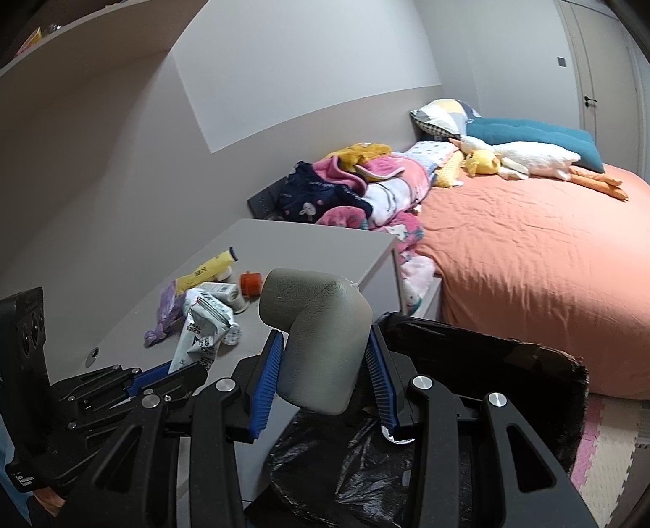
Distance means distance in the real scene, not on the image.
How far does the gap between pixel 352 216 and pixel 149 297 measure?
550 millimetres

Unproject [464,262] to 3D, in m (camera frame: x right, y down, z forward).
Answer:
(0.433, -0.007, 0.719)

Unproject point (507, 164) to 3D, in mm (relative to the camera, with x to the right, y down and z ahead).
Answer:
(985, -543, 1060)

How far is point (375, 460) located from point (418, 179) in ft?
3.054

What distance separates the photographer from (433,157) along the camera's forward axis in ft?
3.994

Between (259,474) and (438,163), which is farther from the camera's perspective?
(438,163)

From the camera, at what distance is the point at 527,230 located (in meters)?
0.718

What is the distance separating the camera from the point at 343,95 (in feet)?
3.163

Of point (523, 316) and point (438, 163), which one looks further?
point (438, 163)

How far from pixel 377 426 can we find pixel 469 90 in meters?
2.833

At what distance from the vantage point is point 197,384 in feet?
0.476

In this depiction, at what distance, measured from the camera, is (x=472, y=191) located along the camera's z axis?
1.020m

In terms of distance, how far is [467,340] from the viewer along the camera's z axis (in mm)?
330

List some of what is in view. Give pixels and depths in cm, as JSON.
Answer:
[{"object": "orange sheet", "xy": [533, 261], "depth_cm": 61.7}, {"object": "bin", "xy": [511, 374], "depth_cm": 29.5}]

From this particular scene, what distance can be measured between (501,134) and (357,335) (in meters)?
1.798

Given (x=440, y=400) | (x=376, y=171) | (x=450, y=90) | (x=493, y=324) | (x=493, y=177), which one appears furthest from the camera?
(x=450, y=90)

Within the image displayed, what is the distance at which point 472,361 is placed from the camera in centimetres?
33.4

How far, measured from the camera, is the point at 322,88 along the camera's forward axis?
86.5cm
